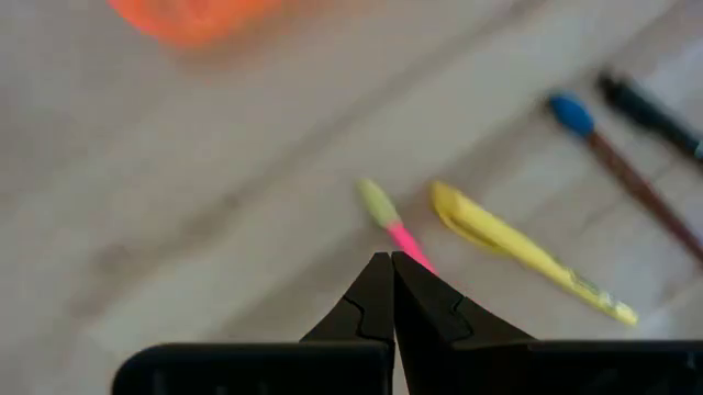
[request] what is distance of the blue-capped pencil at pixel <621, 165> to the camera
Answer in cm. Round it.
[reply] 19 centimetres.
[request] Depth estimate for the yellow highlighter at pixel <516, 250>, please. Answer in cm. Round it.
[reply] 18 centimetres.
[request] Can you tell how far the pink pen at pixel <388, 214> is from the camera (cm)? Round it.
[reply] 17 centimetres.
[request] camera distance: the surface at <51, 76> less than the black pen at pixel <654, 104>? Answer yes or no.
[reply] Yes.
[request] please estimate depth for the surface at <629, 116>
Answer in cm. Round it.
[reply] 19 centimetres.
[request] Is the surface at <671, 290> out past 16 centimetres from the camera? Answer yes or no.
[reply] Yes.
